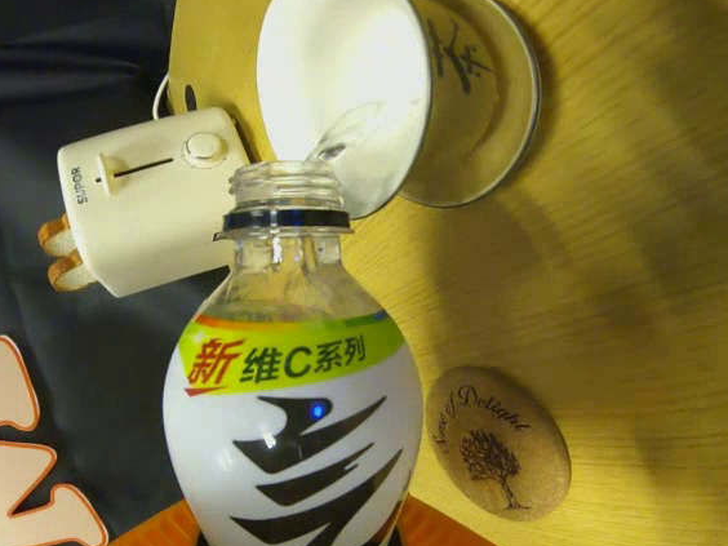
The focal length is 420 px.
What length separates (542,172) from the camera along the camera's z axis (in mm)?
124

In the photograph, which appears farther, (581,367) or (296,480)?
(581,367)

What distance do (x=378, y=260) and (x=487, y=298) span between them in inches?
3.30

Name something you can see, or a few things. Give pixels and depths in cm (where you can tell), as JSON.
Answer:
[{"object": "open white teacup", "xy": [345, 70]}, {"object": "round wooden coaster", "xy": [496, 460], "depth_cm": 17.7}]

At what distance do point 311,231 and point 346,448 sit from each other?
2.03 inches

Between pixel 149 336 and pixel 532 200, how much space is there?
588 millimetres

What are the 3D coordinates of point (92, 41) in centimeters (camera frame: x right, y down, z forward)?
(-52.2, -57.6, 58.9)

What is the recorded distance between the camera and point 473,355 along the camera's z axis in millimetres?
186

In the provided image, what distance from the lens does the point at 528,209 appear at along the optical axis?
0.443 feet

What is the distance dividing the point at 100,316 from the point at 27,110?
1.621 feet

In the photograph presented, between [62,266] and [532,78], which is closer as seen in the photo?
[532,78]

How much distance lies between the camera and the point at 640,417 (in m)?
0.109

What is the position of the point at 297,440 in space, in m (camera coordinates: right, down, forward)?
(-0.012, 0.034, 0.068)

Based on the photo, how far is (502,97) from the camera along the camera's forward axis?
10.6 cm

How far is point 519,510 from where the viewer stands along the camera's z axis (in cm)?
16.7

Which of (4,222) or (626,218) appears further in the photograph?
(4,222)

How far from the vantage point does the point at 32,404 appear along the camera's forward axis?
41.9 cm

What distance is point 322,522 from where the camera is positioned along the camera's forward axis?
0.069 meters
